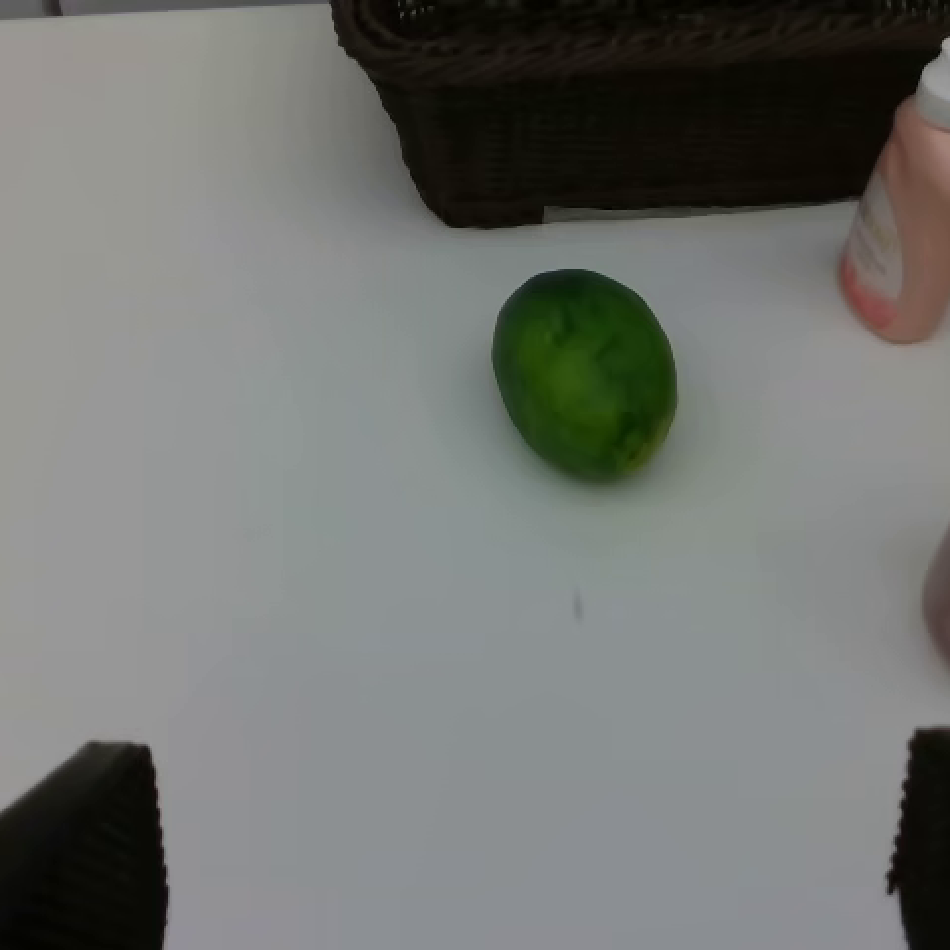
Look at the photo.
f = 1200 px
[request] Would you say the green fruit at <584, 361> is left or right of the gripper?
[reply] Right
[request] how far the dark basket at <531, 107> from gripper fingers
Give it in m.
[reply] 0.393 metres
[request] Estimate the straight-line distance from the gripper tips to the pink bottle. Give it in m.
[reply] 0.367 metres
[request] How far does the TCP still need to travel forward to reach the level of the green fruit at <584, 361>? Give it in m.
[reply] 0.303 metres
